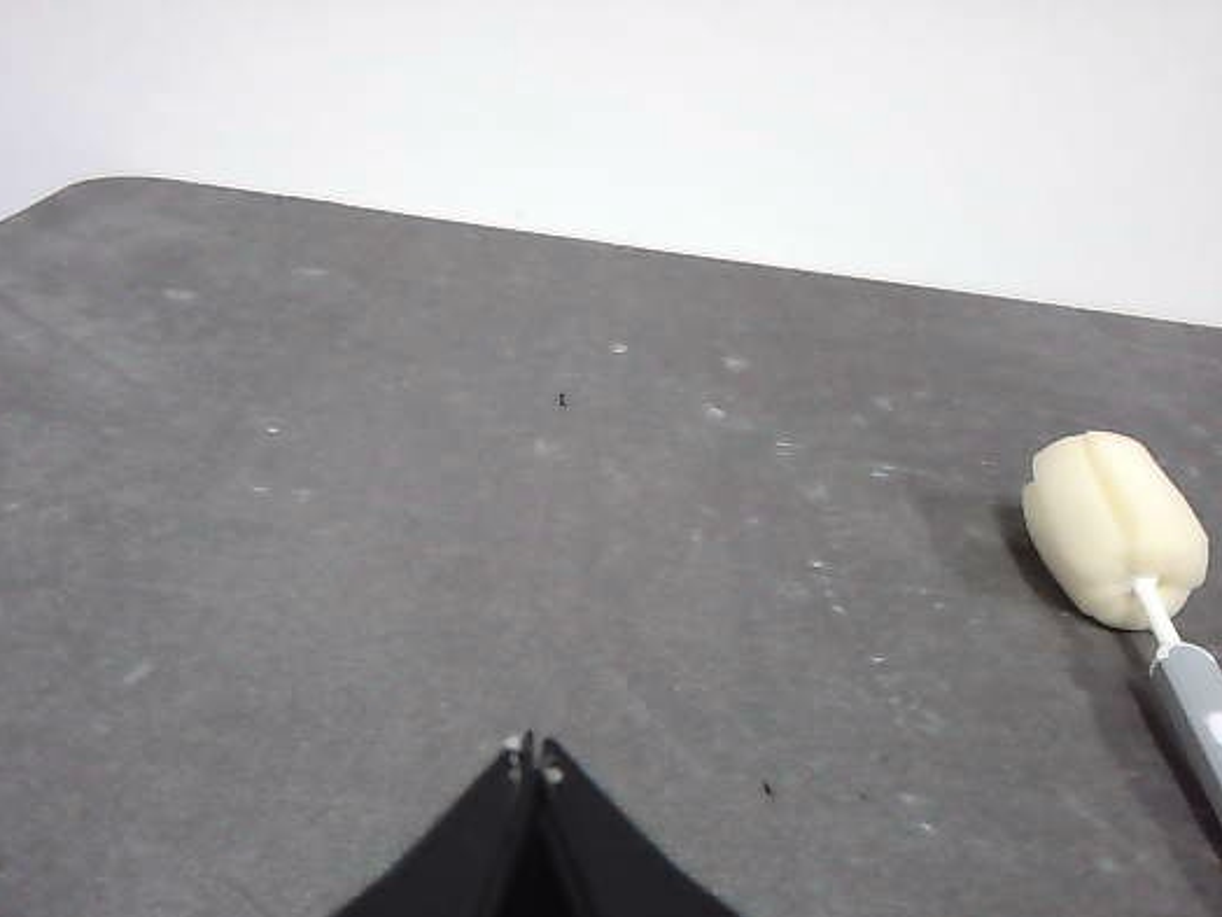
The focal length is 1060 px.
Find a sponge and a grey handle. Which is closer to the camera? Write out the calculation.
Sponge: at (1108, 519), depth ≈ 38.4 cm
Grey handle: at (1218, 736), depth ≈ 31.9 cm
Compare the depths: 31.9 < 38.4
Answer: grey handle
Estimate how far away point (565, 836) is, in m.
0.103
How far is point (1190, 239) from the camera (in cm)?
71.6
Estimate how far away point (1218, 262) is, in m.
0.723
